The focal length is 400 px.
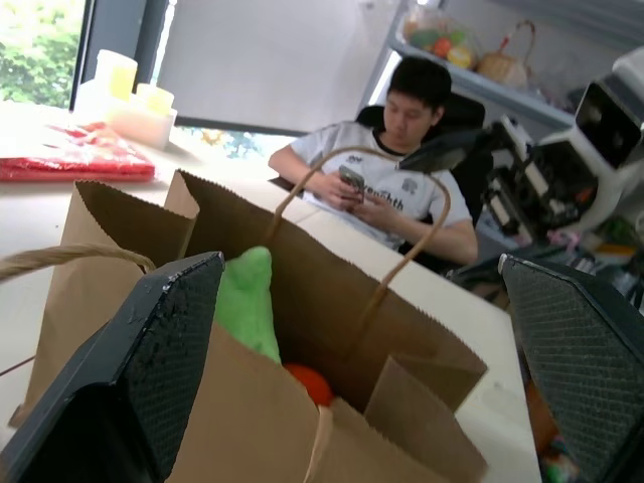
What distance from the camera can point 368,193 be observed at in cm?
106.9

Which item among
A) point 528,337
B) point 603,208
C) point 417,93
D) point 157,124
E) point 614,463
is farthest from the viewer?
point 417,93

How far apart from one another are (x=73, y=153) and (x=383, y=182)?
2.758 feet

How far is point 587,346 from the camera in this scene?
6.9cm

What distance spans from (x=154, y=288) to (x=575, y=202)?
0.236m

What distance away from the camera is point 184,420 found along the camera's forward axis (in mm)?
76

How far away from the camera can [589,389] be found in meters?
0.069

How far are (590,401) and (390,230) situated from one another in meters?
1.027

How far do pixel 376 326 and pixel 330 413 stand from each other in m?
0.144

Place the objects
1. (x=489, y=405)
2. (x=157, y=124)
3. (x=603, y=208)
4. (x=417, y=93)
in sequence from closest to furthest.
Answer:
(x=603, y=208), (x=489, y=405), (x=157, y=124), (x=417, y=93)

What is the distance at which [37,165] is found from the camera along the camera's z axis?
0.426m

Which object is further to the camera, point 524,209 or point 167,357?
point 524,209

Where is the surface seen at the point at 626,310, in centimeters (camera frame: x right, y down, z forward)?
(5.2, 1.2, 6.8)

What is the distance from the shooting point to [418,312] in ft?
0.831

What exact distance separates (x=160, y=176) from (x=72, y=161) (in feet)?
0.488

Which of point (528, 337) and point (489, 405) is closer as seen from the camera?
point (528, 337)

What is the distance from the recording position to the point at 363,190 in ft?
3.457

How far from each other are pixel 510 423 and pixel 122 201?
44.3cm

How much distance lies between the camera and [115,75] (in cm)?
62.7

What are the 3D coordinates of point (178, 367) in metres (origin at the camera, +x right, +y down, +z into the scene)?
(-0.027, 0.024, 0.074)

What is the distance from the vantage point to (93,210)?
0.172 m

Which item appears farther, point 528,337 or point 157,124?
point 157,124

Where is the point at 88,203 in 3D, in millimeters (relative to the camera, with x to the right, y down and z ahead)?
(-101, -16, 169)
